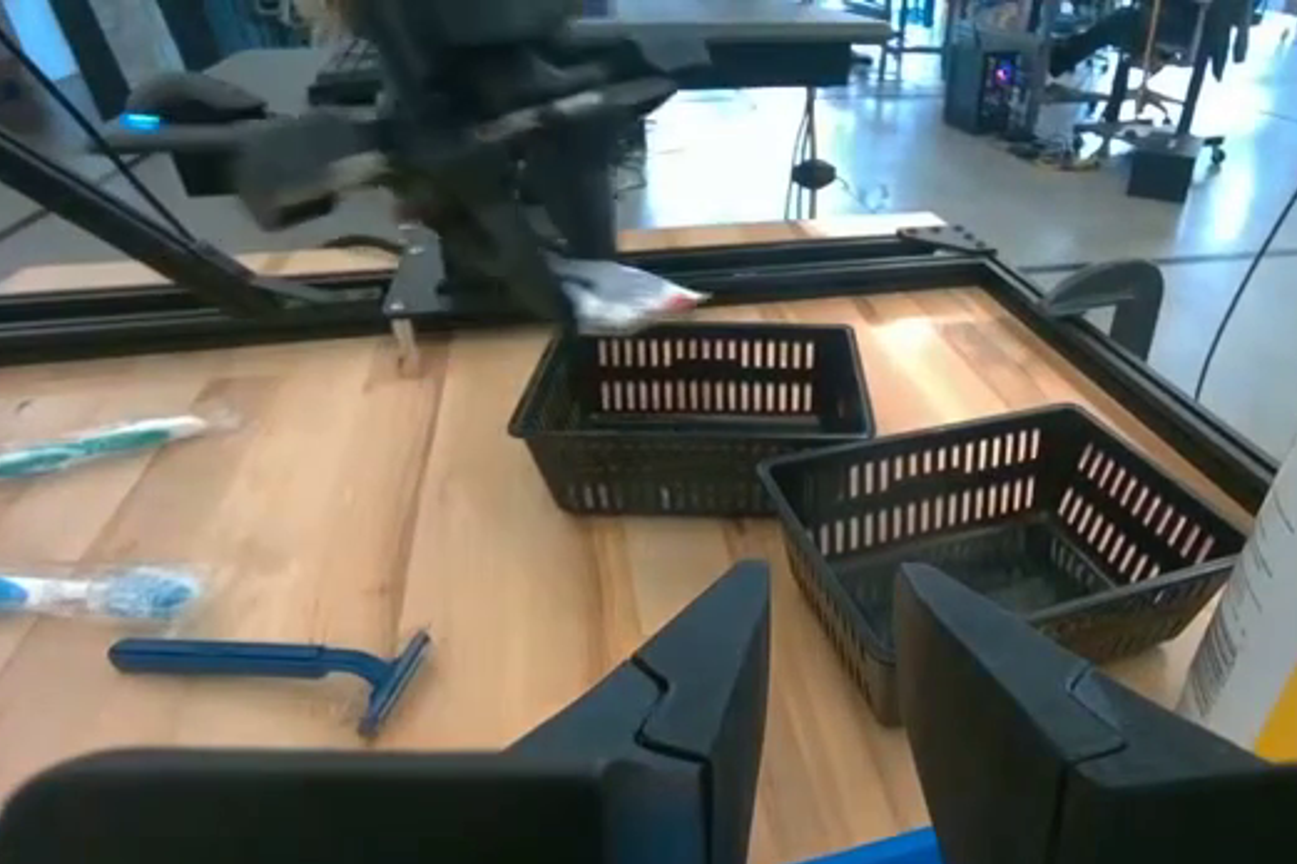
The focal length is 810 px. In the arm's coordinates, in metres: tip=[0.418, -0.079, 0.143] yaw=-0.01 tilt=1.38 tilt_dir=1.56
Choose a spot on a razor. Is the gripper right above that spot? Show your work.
Razor: pixel (267, 666)
Going straight down, the gripper lands: below the picture
Gap right in the picture ≈ -0.188 m
Gap up in the picture ≈ 0.119 m
Picture right, in the arm's axes = (cos(yaw), sin(yaw)) = (cos(-0.01), sin(-0.01)) = (1.000, -0.010)
Picture up, in the arm's axes = (-sin(yaw), cos(yaw)) = (0.010, 1.000)
Move = gap right × picture right + gap up × picture up = -0.188 × (1.000, -0.010) + 0.119 × (0.010, 1.000) = (-0.187, 0.121) m
New position = tip + move = (0.418, -0.079) + (-0.187, 0.121) = (0.231, 0.042) m
Length of the move = √((-0.187)² + 0.121²) = 0.223 m
Lined up (within 0.02 m)? 0.223 ≥ 0.02, so no
